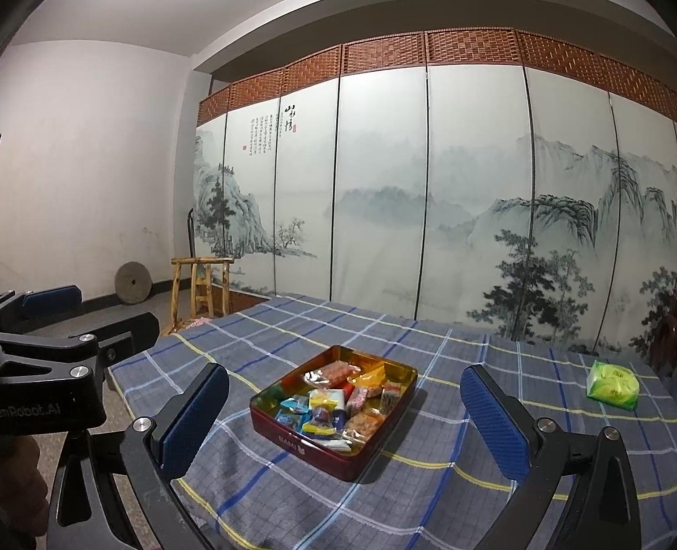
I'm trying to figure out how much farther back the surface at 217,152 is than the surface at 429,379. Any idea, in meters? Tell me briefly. The surface at 217,152 is farther by 1.39 m.
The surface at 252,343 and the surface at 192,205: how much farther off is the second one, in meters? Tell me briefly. Roughly 2.40 m farther from the camera.
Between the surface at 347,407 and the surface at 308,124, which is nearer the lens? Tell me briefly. Closer: the surface at 347,407
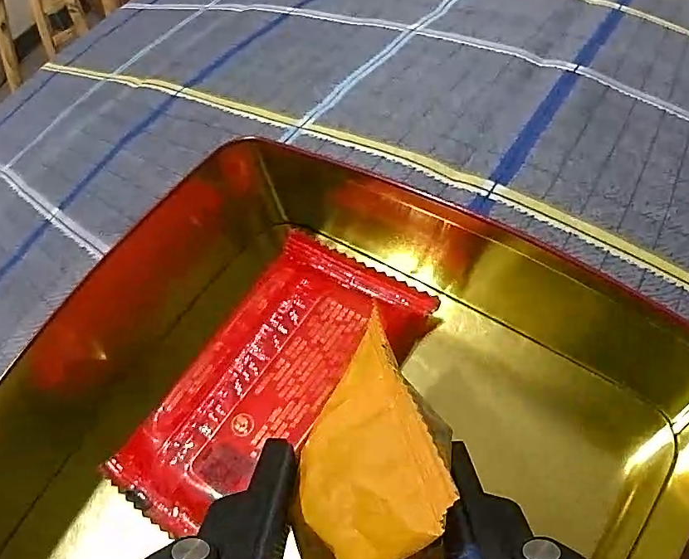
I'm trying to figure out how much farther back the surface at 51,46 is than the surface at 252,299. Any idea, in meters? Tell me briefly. The surface at 51,46 is farther by 0.87 m.
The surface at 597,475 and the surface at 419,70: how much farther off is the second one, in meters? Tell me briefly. Roughly 0.13 m farther from the camera.
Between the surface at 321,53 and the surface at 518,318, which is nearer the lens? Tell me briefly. Closer: the surface at 518,318
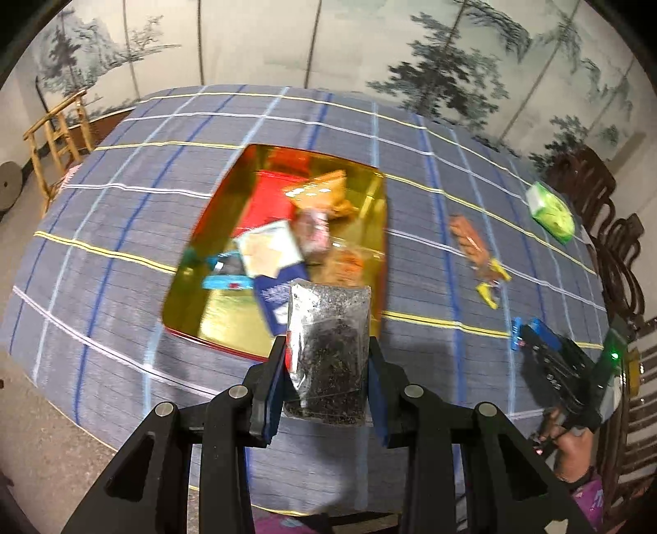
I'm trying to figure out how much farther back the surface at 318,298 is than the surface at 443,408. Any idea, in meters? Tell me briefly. The surface at 318,298 is farther by 0.04 m.
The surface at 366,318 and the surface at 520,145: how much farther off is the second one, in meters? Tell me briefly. Roughly 0.80 m farther from the camera.
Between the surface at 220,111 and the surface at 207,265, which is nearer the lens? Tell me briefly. Closer: the surface at 207,265
